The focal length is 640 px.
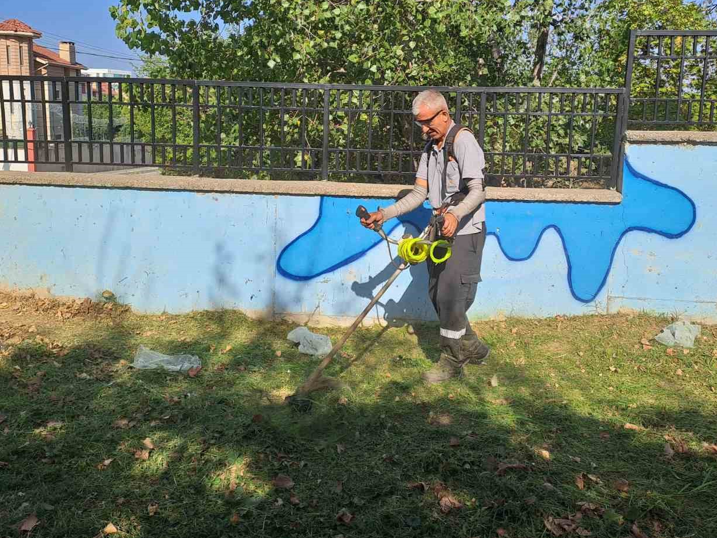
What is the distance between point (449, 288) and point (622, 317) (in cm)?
197

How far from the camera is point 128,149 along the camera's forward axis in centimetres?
627

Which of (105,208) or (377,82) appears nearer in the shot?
(105,208)

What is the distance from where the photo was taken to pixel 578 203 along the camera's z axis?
541cm

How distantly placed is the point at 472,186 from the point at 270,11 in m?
3.58

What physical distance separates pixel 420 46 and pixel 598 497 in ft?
16.8

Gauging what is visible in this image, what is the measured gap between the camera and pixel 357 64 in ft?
22.6

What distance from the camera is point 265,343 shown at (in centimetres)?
550

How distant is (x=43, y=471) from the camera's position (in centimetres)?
348

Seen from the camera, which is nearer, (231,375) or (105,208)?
(231,375)

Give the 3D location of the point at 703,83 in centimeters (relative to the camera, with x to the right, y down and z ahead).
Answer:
(294, -158, 520)

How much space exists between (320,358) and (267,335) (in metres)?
0.70

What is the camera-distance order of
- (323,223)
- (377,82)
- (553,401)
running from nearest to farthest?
(553,401) < (323,223) < (377,82)

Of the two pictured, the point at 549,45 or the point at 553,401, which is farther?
the point at 549,45

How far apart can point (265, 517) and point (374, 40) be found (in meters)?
5.12

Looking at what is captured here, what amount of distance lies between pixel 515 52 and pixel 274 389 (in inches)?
210

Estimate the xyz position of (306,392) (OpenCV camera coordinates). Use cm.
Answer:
(-34, 82, 434)

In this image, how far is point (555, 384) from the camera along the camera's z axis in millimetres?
4668

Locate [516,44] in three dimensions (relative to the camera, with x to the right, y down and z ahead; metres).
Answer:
(1.95, -2.76, 7.62)

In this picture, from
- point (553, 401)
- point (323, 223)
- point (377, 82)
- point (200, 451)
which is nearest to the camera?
point (200, 451)

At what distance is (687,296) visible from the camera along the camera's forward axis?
17.8 feet

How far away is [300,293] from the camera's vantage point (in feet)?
19.3

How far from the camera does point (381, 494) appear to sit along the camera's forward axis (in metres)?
3.30
